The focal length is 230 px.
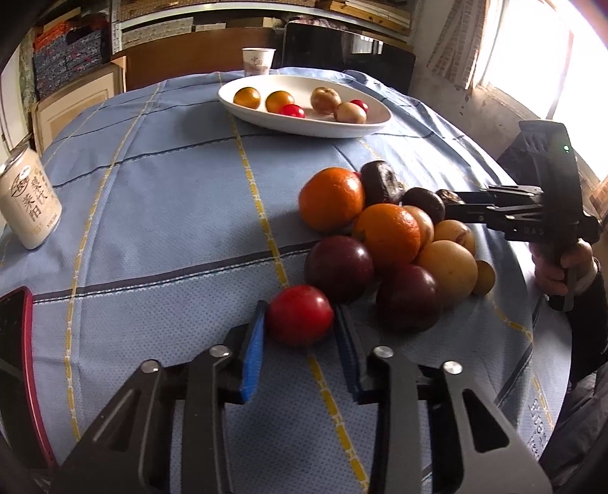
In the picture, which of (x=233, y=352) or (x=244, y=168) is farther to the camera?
(x=244, y=168)

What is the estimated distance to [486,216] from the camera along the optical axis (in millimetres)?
160

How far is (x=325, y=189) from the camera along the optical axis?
143 millimetres

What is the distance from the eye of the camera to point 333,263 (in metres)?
0.12

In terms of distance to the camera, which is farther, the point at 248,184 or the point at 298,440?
the point at 248,184

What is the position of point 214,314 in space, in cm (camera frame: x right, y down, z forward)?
(-4.9, 3.6, 12.3)

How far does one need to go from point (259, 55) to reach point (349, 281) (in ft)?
1.69

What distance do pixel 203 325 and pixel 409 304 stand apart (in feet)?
0.36

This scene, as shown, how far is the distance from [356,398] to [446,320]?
0.355 ft

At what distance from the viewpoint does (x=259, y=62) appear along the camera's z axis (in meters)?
0.38

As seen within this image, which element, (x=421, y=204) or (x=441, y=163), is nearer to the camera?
(x=421, y=204)

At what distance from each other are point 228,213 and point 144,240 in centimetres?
6.9

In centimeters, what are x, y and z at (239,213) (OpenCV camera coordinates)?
(-4.6, -2.8, 17.2)

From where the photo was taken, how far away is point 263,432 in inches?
3.40

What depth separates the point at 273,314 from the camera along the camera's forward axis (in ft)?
0.35

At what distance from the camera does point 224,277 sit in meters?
0.14

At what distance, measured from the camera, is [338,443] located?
0.08 metres

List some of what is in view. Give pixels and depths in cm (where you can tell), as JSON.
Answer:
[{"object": "pale blue cloth", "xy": [171, 198], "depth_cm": 17.3}, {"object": "phone", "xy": [15, 365]}, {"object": "cream can", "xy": [29, 205]}, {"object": "small red tomato", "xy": [299, 320], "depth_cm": 10.2}]
